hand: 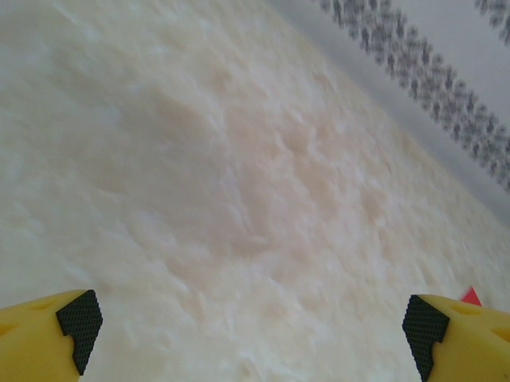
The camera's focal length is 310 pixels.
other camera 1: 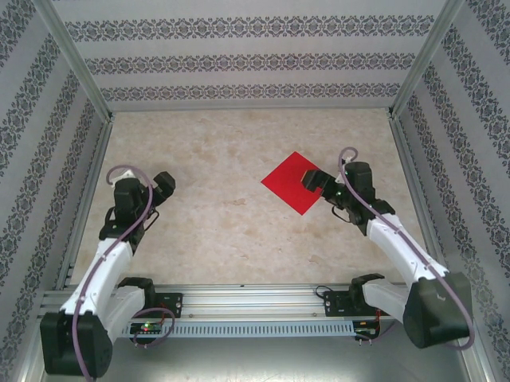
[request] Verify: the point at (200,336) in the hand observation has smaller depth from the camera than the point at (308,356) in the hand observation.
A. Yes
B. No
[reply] A
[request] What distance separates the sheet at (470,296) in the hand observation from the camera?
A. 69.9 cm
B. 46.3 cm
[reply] B
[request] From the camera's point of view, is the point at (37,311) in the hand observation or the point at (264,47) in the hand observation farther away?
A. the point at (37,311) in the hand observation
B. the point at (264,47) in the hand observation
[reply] B
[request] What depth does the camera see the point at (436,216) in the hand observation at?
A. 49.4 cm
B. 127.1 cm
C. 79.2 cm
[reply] A
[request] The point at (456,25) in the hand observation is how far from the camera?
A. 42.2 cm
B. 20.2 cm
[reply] A
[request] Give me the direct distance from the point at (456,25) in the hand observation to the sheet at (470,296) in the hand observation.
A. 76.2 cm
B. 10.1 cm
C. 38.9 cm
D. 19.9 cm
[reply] C
